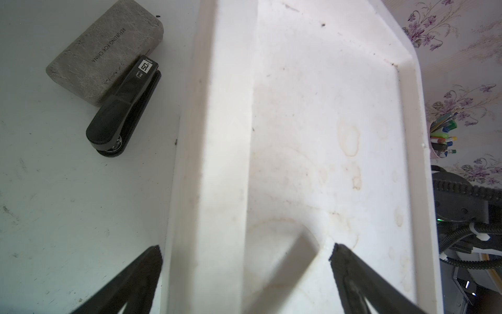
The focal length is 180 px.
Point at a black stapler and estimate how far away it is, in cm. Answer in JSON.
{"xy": [112, 125], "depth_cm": 22.4}
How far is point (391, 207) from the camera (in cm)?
14.2
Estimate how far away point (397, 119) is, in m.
0.16
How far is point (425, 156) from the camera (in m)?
0.15
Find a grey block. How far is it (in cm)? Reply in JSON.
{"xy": [89, 69], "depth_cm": 24.1}
